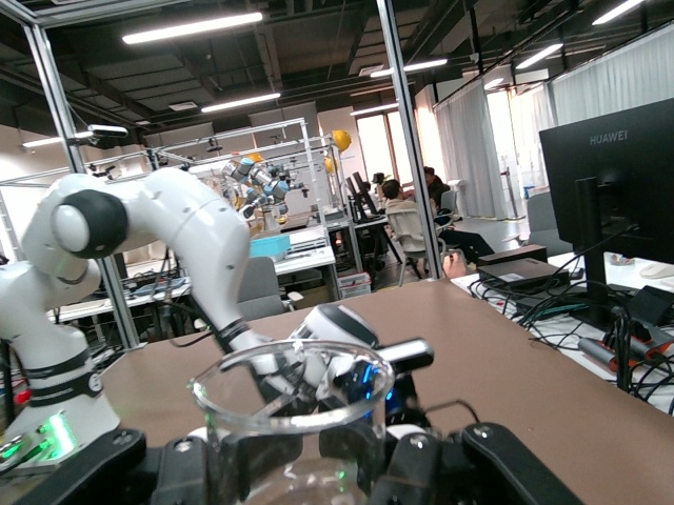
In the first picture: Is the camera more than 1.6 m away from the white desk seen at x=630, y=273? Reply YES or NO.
NO

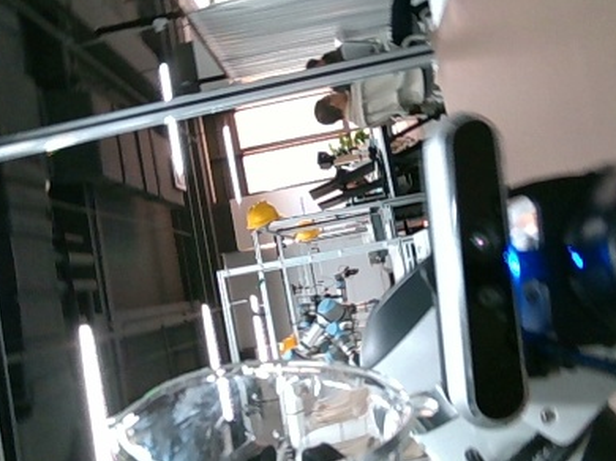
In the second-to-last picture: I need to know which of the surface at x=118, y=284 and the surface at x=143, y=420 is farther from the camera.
surface at x=118, y=284

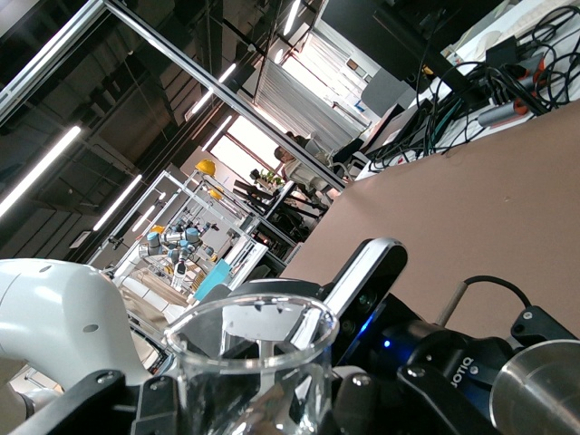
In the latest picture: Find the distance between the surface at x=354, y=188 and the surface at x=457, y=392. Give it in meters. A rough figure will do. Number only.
1.21

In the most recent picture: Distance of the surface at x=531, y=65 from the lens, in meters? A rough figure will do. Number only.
0.66

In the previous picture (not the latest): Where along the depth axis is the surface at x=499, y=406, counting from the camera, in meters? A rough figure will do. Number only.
0.18

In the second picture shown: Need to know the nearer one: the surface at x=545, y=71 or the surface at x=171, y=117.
surface at x=545, y=71

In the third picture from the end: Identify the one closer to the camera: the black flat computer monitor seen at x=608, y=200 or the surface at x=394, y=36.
black flat computer monitor seen at x=608, y=200

